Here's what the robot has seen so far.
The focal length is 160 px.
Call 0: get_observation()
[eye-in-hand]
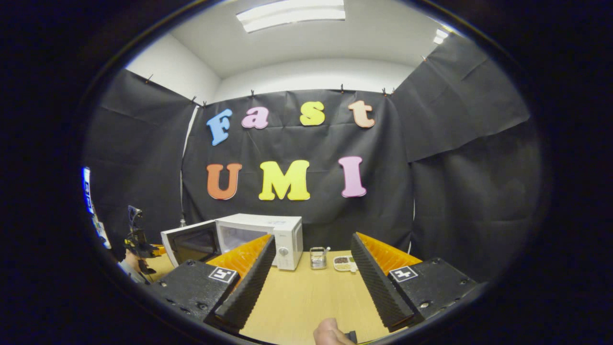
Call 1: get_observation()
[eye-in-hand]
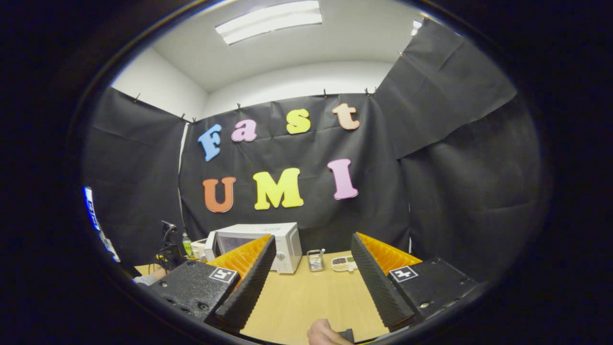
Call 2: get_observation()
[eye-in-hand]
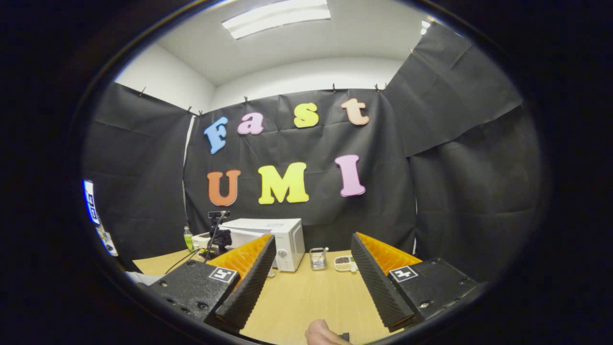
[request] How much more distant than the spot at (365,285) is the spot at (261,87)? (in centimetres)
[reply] By about 125.9 centimeters.
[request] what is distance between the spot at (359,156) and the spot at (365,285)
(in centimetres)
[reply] Best guess: 85.3 centimeters.
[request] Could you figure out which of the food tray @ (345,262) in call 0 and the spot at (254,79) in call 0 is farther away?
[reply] The spot at (254,79) in call 0, by depth.
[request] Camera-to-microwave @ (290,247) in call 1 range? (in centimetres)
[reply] About 62.9 centimeters.
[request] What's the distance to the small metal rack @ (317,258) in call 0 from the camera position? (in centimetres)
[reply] About 62.1 centimeters from the camera.
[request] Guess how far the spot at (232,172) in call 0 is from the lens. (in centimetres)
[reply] It's about 104.5 centimeters away.
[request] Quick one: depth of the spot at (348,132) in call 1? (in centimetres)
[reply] Roughly 109.3 centimeters.
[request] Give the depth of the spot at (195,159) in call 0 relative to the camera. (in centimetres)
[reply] That's 104.7 centimeters.
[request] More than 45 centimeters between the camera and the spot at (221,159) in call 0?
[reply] yes
